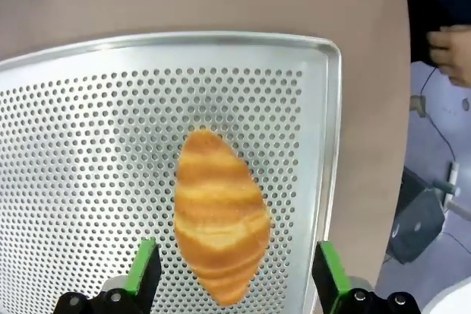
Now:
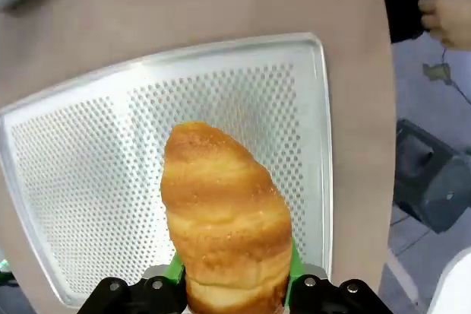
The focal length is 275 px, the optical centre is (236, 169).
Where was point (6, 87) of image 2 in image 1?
out of view
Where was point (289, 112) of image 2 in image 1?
[290, 129]
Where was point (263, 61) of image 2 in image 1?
[267, 63]
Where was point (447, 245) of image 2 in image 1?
[405, 275]
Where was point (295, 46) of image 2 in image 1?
[308, 48]
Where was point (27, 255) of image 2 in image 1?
out of view
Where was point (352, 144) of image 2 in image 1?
[357, 175]
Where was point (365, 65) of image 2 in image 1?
[383, 83]
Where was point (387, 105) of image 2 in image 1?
[399, 134]
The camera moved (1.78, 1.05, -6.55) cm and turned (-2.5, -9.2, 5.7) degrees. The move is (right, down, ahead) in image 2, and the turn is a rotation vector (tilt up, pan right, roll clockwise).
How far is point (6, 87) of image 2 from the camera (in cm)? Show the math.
In image 1: out of view, so can't triangulate
Depth ~ 25.0 cm
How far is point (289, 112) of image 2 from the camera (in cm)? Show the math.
In image 1: (290, 129)
Lens distortion: small
Corrected for the turn = (290, 129) rotated by (2.5, 9.2, -5.7) degrees = (333, 107)
Shift in x = 333 - 289 = 44 px
Pixels from centre = 333 - 236 = 97 px
Depth = (focal length * move right - pixels from centre * move ahead) / shift = (275 * 1.78 - 97 * (-6.55)) / 44 = (489.5 - (-635.35)) / 44 = 1124.85 / 44 = 25.6 cm
